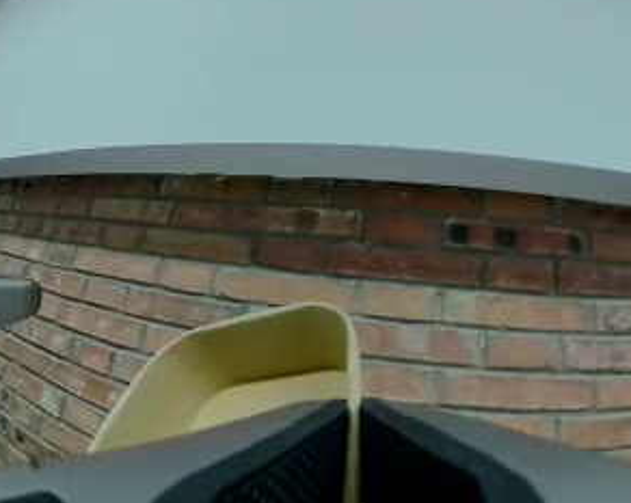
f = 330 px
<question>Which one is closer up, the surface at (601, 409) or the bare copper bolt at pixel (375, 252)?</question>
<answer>I don't see the bare copper bolt anywhere in the frame.</answer>
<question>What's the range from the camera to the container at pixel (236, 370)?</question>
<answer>That's 16.6 centimetres.</answer>
